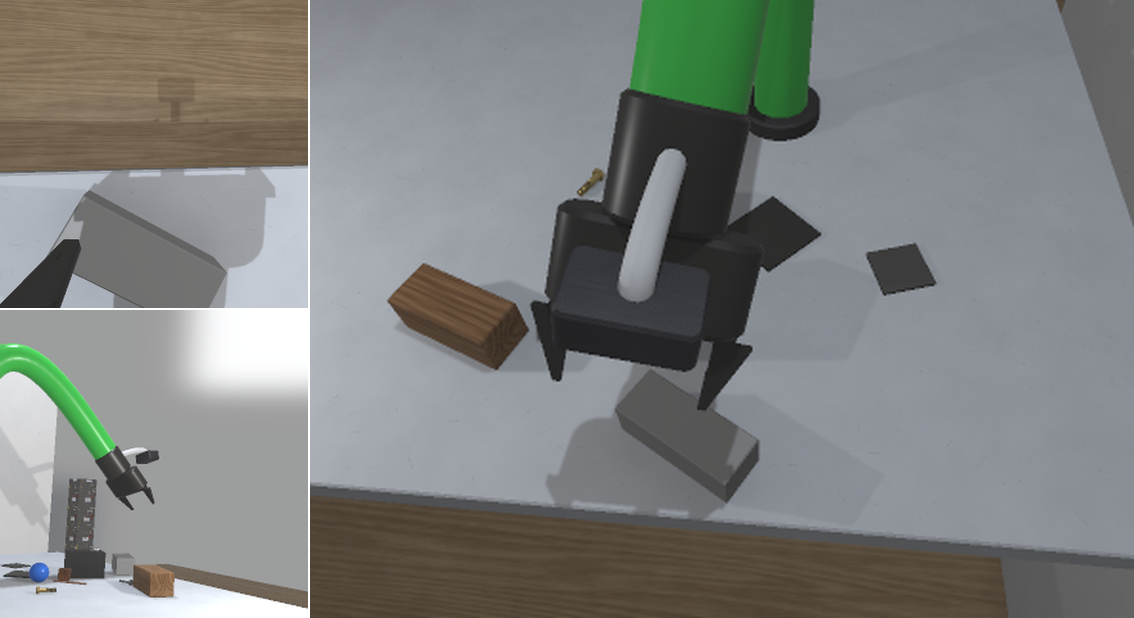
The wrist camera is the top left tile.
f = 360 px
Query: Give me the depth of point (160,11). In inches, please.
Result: About 42.1 inches.
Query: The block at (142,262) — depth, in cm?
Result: The camera is 23.3 centimeters from the block at (142,262).
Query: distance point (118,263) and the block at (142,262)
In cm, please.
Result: I'd say 1.5 centimeters.
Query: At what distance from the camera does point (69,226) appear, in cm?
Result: Maybe 23.0 centimeters.
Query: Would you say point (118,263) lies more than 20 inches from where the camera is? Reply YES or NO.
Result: NO
